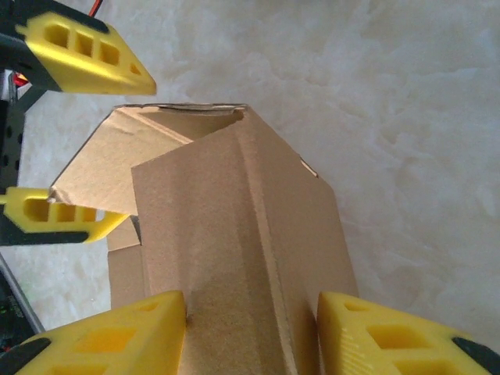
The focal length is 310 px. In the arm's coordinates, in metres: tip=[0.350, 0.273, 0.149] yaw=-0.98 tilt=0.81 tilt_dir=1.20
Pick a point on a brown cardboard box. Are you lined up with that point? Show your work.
Brown cardboard box: pixel (240, 232)
Going straight down, the gripper lands at: (252, 306)
Gap right in the picture ≈ 0.005 m (measured in the arm's xy plane; from this camera angle, the point appears left of the landing spot)
Gap up in the picture ≈ 0.022 m
Picture right, in the arm's axes = (cos(yaw), sin(yaw)) = (cos(-0.98), sin(-0.98)) = (0.557, -0.830)
Picture up, in the arm's axes = (-sin(yaw), cos(yaw)) = (0.830, 0.557)
Move = gap right · picture right + gap up · picture up = 0.005 · (0.557, -0.830) + 0.022 · (0.830, 0.557) = (0.021, 0.008) m
New position = tip + move = (0.350, 0.273) + (0.021, 0.008) = (0.371, 0.281) m
Distance to move = √(0.021² + 0.008²) = 0.022 m
Lined up (within 0.02 m)? 0.022 ≥ 0.02, so no
